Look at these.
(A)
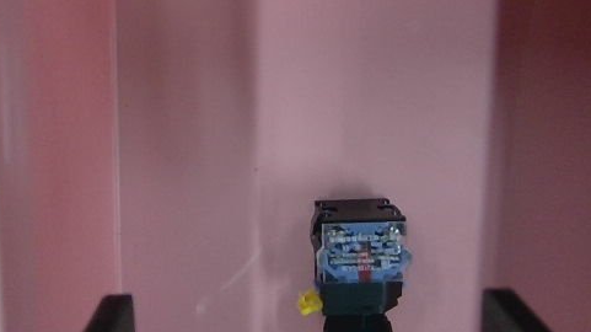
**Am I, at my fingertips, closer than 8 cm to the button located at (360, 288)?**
yep

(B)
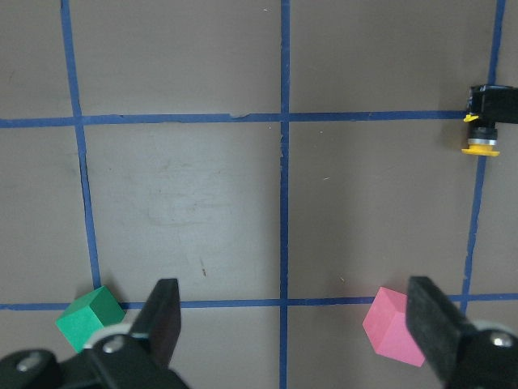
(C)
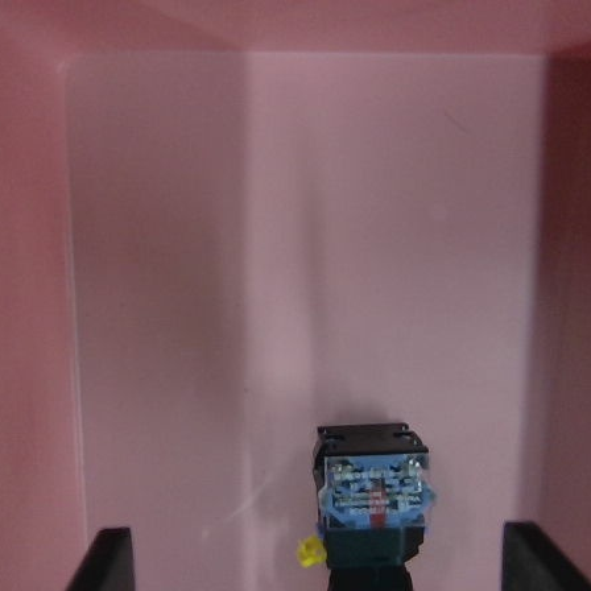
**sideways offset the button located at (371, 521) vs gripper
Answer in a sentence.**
To line the gripper up with the button located at (371, 521), it needs to move 1.9 cm right.

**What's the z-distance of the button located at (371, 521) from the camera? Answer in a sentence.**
The depth of the button located at (371, 521) is 18.5 cm.

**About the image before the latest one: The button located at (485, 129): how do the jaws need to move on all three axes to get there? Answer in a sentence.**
The gripper-frame move from the fingertips to the button located at (485, 129) is 22.6 cm right, 5.4 cm up and 28.1 cm forward.

